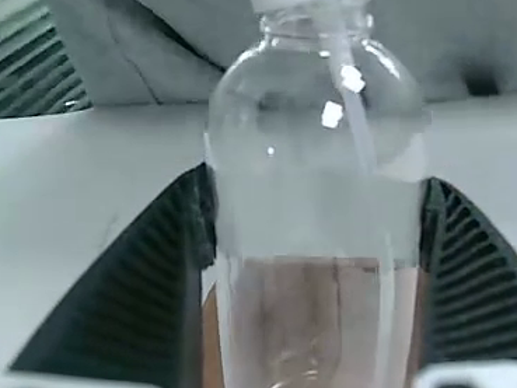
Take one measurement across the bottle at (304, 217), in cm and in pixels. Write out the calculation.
Actual size ≈ 4.0 cm
Endpoints: (217, 217), (418, 217)
Size in the image = 418 − 217 = 201 px
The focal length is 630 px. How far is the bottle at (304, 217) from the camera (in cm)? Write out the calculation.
Distance from the camera = focal length × actual size ÷ size in the image = 630 × 4.0 ÷ 201 = 12.5 cm
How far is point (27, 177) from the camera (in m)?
0.53
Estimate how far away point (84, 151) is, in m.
0.55
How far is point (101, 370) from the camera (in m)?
0.08
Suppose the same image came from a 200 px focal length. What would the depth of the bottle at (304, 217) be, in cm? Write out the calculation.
Distance from the camera = focal length × actual size ÷ size in the image = 200 × 4.0 ÷ 201 = 4.0 cm
